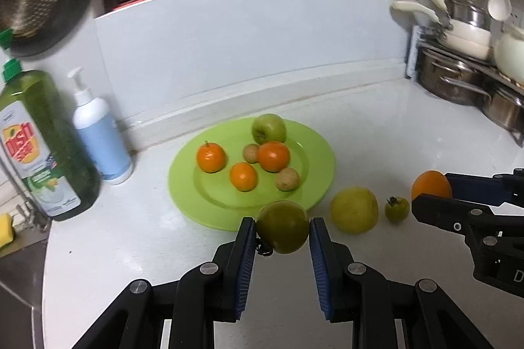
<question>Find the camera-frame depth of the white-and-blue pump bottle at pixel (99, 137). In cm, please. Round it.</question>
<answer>It's 26 centimetres away.</answer>
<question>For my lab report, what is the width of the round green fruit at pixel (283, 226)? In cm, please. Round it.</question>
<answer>It's about 3 centimetres across.</answer>
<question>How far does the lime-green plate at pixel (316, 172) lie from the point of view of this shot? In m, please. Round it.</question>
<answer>I'd estimate 0.30 metres.</answer>
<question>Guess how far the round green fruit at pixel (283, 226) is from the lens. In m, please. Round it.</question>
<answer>I'd estimate 0.11 metres.</answer>
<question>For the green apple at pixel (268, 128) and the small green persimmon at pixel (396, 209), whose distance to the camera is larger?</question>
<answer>The green apple is more distant.</answer>
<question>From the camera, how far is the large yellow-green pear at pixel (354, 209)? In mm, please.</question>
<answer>Somewhere near 216 millimetres.</answer>
